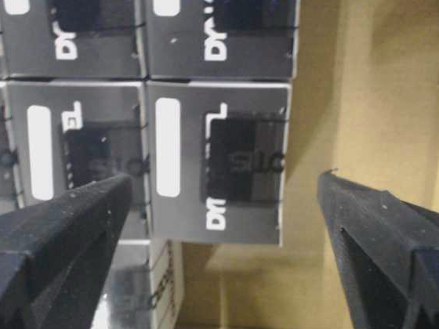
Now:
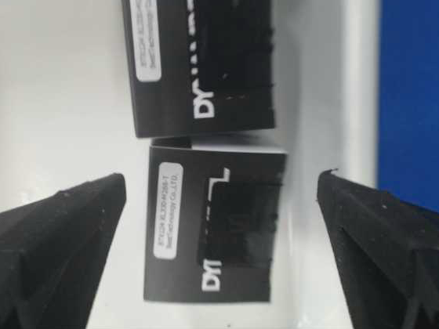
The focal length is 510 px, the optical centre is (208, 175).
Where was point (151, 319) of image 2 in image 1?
out of view
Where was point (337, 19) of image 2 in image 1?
out of view
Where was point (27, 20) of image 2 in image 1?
out of view
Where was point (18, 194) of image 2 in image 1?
out of view
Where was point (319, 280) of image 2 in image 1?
out of view
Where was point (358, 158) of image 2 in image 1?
out of view
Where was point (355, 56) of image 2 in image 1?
out of view
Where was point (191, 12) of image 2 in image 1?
out of view
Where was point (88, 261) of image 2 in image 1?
on the gripper
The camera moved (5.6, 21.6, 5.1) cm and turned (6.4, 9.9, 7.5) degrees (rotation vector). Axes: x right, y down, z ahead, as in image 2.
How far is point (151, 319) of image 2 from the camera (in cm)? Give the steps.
In image 1: out of view, so can't triangulate
Depth by eye ≈ 24.4 cm
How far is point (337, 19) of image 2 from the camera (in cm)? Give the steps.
In image 1: out of view, so can't triangulate
Depth by eye ≈ 20.1 cm
